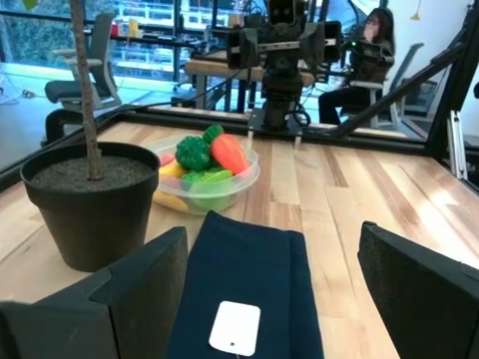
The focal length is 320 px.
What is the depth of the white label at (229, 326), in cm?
25.5
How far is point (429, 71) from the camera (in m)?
0.663
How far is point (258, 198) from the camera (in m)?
0.480
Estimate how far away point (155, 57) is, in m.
4.228
